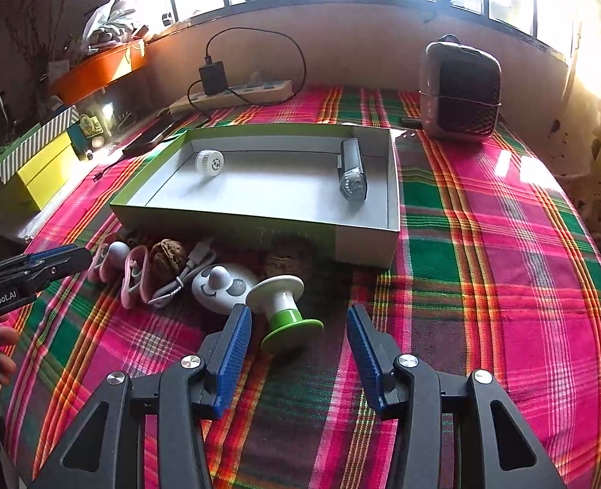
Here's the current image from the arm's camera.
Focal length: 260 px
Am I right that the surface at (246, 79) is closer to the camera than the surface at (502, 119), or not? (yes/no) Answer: no
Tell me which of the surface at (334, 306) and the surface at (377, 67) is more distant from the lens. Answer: the surface at (377, 67)
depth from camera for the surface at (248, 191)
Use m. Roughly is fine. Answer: about 0.24 m
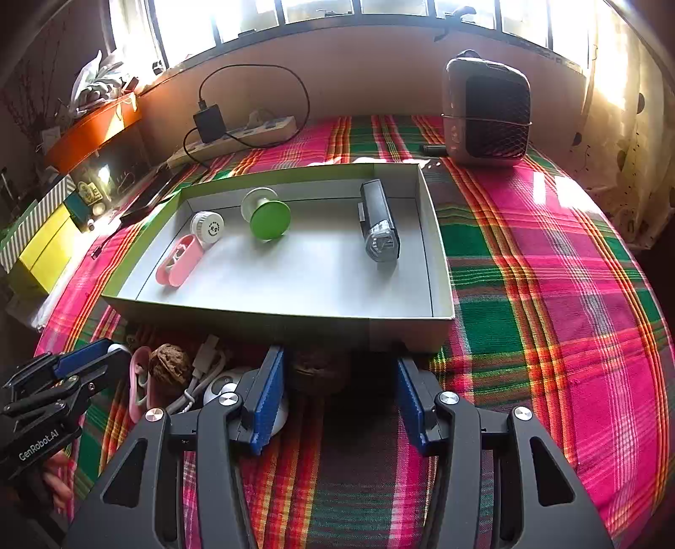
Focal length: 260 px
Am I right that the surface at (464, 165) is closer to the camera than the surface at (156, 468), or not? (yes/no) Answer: no
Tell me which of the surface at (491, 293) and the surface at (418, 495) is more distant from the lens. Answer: the surface at (491, 293)
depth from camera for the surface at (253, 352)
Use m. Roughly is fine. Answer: about 0.14 m
